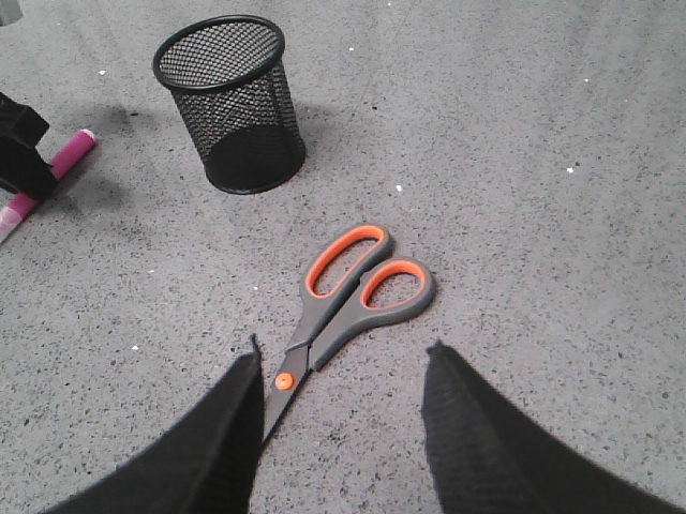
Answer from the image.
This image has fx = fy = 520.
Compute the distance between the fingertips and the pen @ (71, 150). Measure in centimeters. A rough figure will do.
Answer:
around 42 centimetres
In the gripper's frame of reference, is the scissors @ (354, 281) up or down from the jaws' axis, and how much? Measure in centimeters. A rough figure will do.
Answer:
6 centimetres down
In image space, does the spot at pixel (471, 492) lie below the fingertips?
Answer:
yes
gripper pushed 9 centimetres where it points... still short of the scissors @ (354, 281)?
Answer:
yes
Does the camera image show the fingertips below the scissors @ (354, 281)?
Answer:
yes
